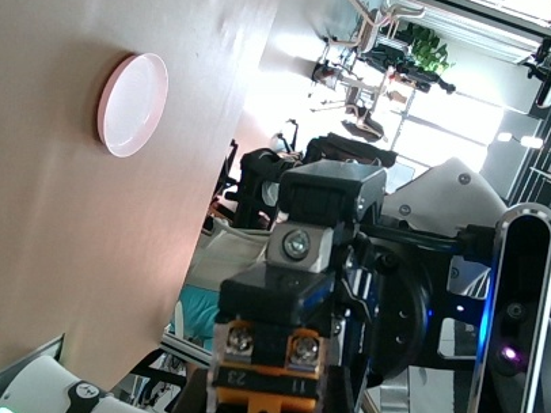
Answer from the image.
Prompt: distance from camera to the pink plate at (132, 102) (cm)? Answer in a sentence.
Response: It's about 88.5 centimetres away.

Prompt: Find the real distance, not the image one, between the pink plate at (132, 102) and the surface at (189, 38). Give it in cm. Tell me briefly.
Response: Around 20.6 centimetres, point to point.

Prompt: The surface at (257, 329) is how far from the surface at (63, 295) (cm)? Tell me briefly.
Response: About 89.9 centimetres apart.

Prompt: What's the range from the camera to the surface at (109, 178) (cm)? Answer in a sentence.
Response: The camera is 93.8 centimetres from the surface at (109, 178).

